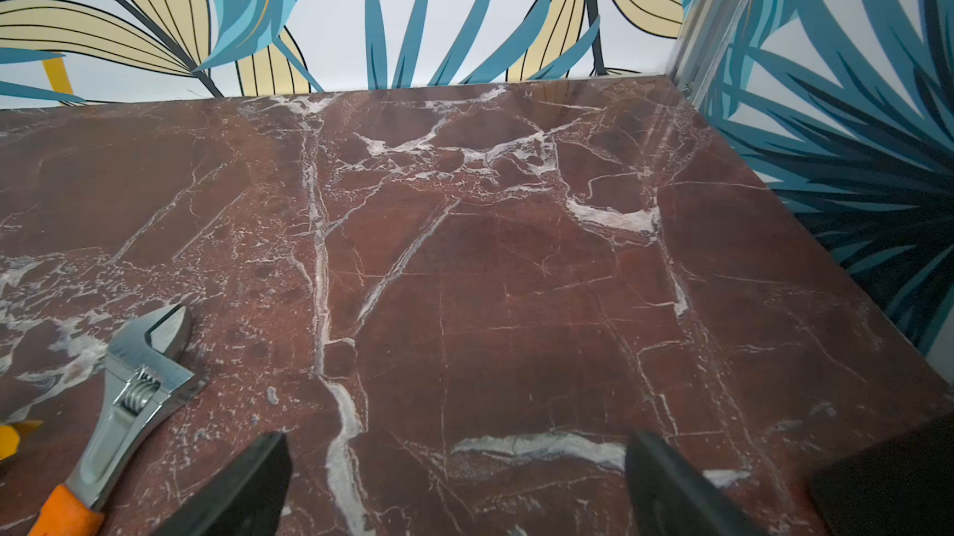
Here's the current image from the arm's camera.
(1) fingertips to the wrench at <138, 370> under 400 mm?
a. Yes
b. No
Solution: a. Yes
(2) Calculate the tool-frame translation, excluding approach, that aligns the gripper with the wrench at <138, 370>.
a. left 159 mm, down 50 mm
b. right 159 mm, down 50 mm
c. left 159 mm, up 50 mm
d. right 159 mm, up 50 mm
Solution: a. left 159 mm, down 50 mm
